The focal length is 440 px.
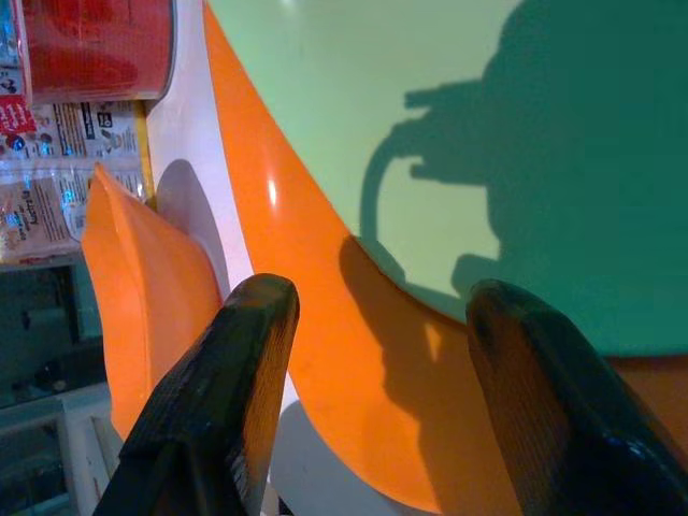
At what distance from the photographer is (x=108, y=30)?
0.883 feet

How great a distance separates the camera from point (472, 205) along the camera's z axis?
4.62 inches

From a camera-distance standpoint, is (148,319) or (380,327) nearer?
(380,327)

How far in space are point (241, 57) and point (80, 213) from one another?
25.4cm

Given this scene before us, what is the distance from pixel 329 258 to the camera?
157mm

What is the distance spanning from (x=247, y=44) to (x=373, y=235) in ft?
0.318

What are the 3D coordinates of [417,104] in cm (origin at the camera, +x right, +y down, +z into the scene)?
(2.0, -4.5, 12.6)

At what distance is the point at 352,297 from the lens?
5.84 inches

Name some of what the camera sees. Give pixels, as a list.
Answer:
- orange plate [323,323]

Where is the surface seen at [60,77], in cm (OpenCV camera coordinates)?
(-17.7, -11.3, 26.9)

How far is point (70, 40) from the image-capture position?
0.854 feet

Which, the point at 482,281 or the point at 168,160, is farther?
the point at 168,160

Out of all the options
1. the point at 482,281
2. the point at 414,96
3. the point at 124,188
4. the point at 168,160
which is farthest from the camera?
the point at 168,160

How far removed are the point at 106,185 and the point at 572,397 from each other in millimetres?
254

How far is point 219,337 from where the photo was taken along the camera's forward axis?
7.2cm

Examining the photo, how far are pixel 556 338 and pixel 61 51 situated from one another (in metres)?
0.312

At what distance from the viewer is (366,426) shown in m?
0.143

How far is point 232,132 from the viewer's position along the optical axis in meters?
0.203
